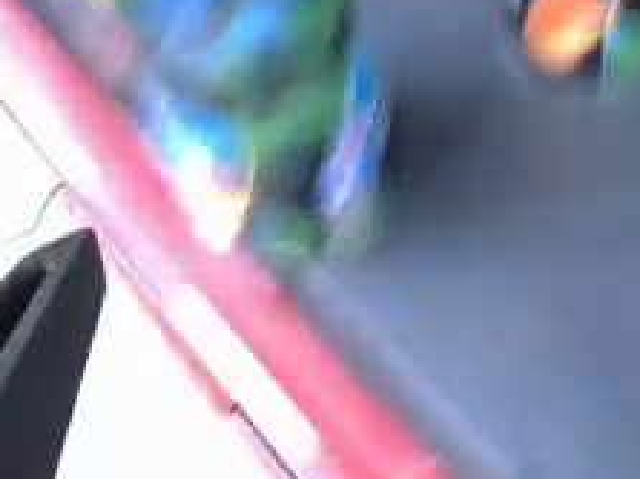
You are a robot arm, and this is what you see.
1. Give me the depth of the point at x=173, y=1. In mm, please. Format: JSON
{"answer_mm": 191}
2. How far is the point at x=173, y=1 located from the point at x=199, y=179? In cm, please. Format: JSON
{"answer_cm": 6.5}
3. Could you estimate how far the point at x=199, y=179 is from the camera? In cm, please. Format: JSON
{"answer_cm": 24.8}
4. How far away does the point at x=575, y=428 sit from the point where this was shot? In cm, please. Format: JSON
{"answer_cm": 22.7}
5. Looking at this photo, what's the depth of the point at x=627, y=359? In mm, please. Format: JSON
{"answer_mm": 234}
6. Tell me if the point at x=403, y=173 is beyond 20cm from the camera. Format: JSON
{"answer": true}
